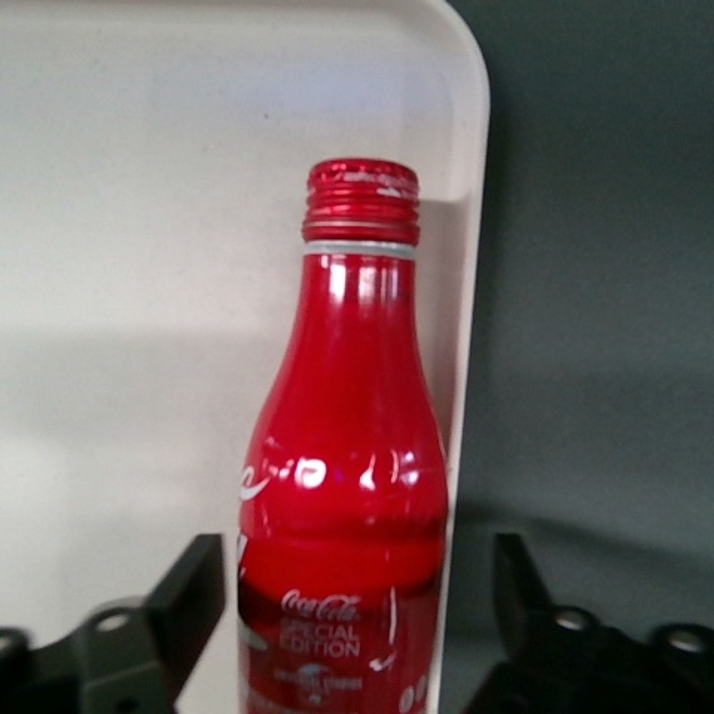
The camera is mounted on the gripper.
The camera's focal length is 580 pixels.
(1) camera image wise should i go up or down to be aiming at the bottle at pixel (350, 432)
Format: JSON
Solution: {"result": "up"}
